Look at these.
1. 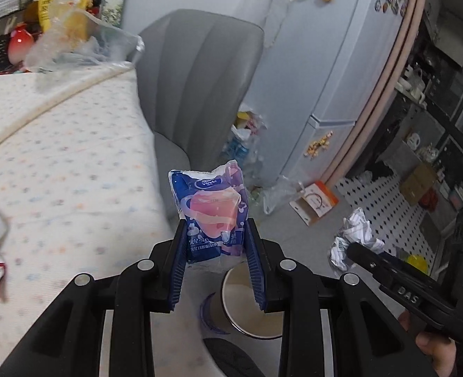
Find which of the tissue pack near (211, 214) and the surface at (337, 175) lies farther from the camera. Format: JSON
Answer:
{"value": "surface at (337, 175)"}
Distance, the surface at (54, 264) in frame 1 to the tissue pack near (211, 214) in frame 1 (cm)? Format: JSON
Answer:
{"value_cm": 14.8}
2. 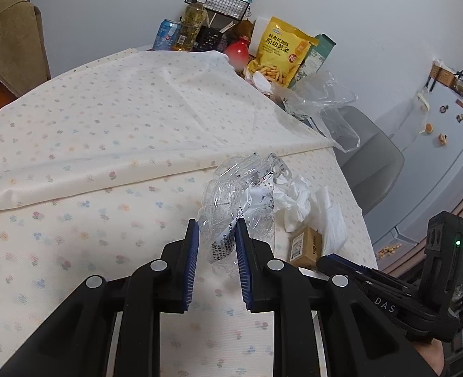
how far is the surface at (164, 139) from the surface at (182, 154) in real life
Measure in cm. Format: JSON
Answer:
{"value_cm": 5.9}
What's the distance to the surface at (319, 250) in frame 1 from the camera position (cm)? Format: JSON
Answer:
{"value_cm": 112.6}
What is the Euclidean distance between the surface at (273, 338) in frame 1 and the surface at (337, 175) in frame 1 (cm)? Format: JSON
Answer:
{"value_cm": 116.1}
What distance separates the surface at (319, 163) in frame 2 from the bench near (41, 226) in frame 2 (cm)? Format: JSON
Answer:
{"value_cm": 52.6}
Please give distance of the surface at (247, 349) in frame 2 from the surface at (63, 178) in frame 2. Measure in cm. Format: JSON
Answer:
{"value_cm": 21.6}
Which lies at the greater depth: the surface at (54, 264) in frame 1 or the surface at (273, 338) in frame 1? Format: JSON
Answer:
{"value": "surface at (273, 338) in frame 1"}
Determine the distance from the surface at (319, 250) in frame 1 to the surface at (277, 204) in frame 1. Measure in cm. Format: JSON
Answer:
{"value_cm": 42.5}
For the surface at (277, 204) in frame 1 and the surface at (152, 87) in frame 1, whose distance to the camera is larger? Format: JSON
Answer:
{"value": "surface at (277, 204) in frame 1"}
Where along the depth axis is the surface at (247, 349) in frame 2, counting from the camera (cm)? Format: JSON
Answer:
{"value_cm": 14.7}
